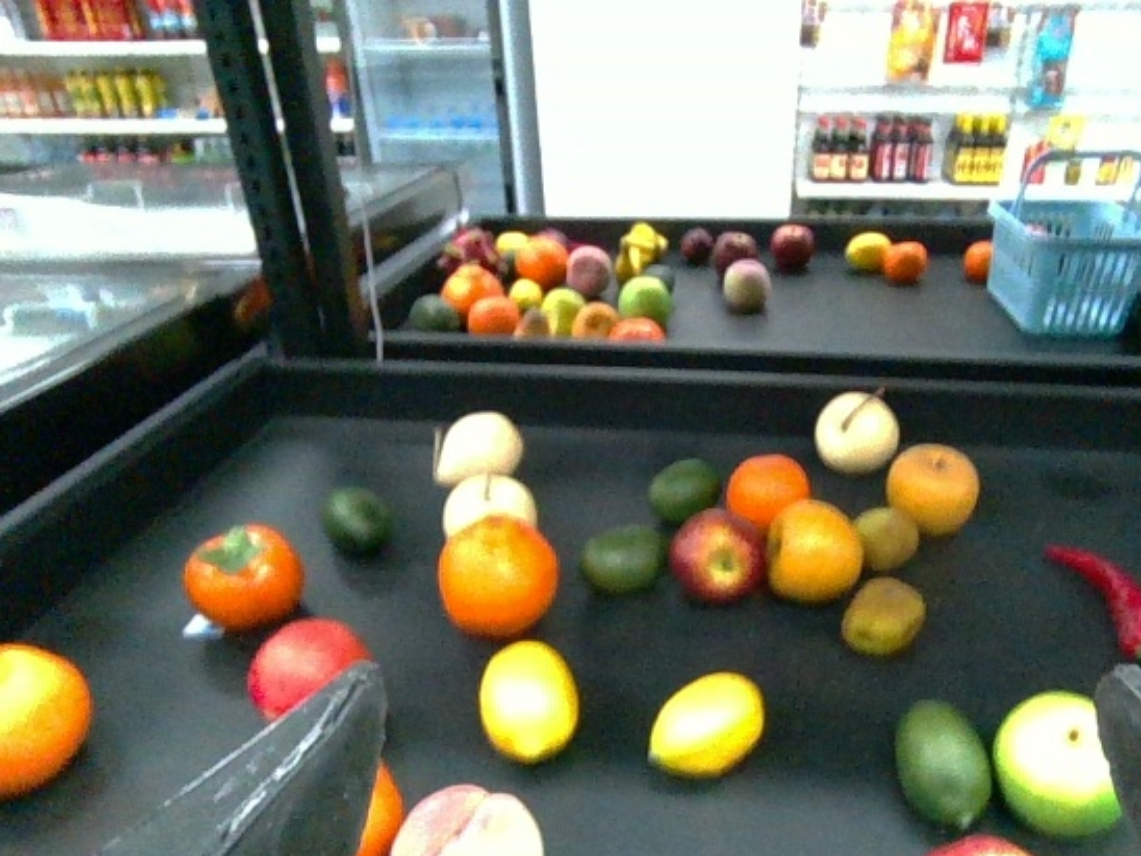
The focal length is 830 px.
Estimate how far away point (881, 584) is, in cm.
70.4
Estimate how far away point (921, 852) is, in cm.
51.4
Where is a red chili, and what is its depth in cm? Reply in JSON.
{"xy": [1117, 596], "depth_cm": 71.0}
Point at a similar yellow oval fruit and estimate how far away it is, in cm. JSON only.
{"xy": [529, 698], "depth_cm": 57.4}
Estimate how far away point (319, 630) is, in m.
0.602
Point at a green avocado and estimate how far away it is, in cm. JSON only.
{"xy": [944, 761], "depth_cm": 52.8}
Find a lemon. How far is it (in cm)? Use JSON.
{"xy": [708, 721], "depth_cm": 56.1}
